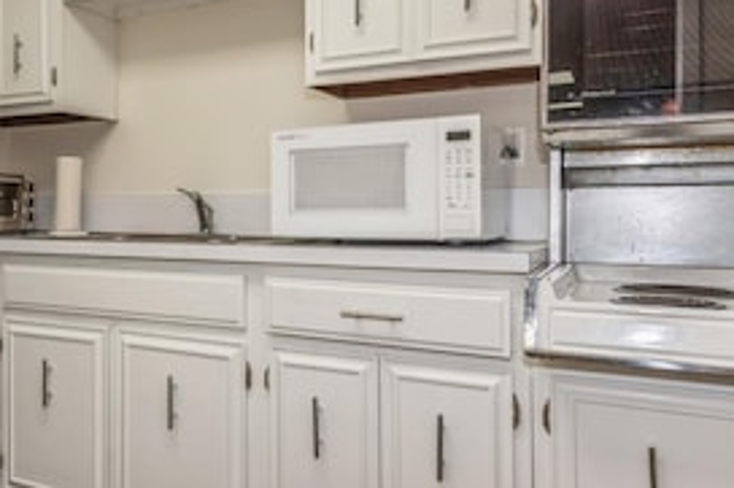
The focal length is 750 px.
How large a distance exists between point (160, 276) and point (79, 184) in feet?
2.89

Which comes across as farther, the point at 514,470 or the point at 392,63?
the point at 392,63

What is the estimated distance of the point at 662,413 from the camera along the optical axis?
5.50 ft

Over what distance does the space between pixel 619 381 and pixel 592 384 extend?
50 millimetres

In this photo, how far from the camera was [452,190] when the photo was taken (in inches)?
78.3

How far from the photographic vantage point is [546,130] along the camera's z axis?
1999 mm

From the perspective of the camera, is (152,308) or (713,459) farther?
(152,308)

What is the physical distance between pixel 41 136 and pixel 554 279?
87.8 inches

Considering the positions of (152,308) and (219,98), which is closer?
(152,308)

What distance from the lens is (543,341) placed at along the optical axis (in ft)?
5.28

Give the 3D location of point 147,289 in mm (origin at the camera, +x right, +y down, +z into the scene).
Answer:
(-630, 132, 2064)

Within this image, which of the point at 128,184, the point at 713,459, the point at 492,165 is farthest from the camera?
the point at 128,184

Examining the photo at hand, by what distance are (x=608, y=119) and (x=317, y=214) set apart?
74 cm

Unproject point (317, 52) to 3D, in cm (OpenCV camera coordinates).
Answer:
(-16, -57, 222)

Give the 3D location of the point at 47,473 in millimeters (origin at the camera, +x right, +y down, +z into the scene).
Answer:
(-990, 715, 2199)

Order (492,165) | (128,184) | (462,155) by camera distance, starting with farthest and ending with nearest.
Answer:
(128,184) > (492,165) > (462,155)

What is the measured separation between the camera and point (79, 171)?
105 inches

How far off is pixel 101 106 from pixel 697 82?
1.97 meters

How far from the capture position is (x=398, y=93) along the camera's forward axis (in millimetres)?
2490

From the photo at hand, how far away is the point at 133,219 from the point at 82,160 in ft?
1.06

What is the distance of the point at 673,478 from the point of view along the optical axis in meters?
1.68

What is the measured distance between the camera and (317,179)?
213 cm

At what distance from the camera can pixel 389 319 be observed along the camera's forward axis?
185 centimetres
